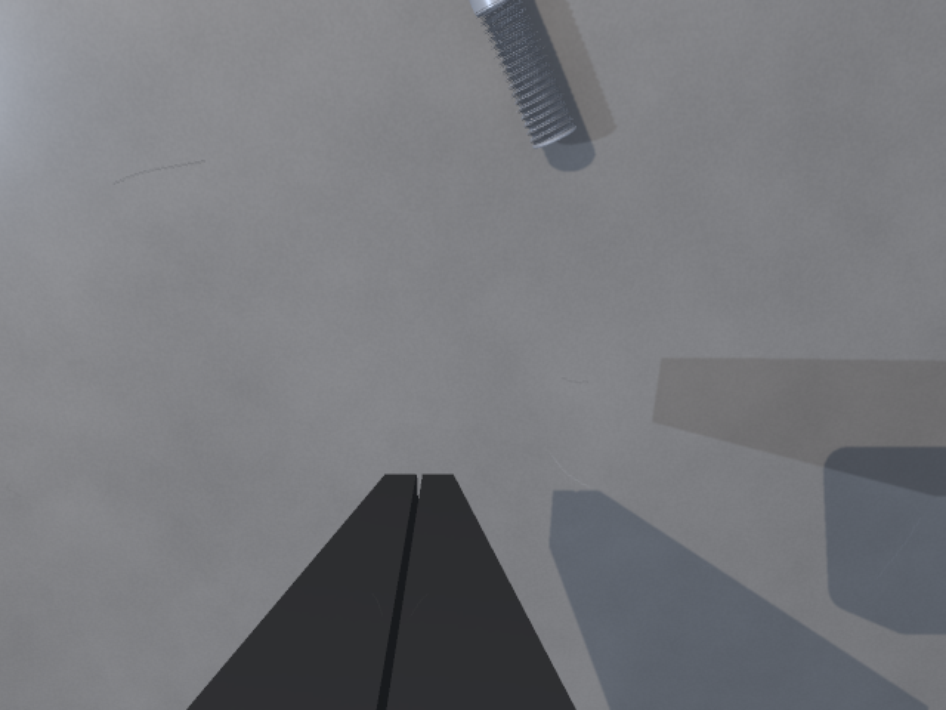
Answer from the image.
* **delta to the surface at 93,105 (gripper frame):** 72 mm to the left / 59 mm up / 60 mm forward
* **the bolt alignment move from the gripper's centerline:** 18 mm to the right / 67 mm up
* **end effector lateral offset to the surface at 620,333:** 43 mm to the right
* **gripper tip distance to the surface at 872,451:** 124 mm
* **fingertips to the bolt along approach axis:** 49 mm
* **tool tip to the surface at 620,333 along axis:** 58 mm
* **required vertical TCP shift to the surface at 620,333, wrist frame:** 8 mm up
